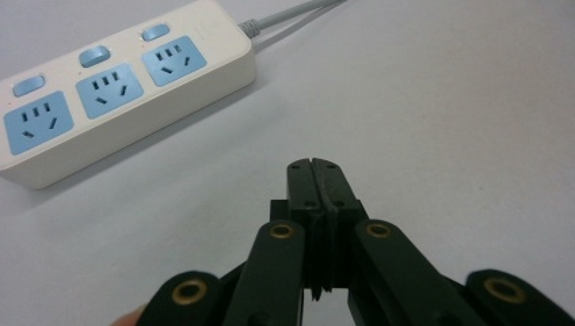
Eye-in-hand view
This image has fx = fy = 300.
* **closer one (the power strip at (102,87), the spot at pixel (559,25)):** the power strip at (102,87)
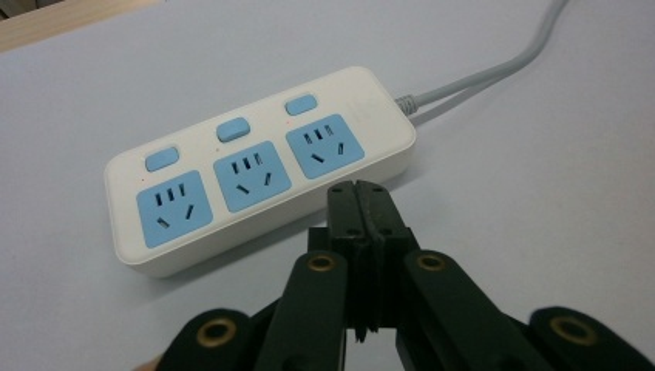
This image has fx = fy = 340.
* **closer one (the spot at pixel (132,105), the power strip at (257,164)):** the power strip at (257,164)
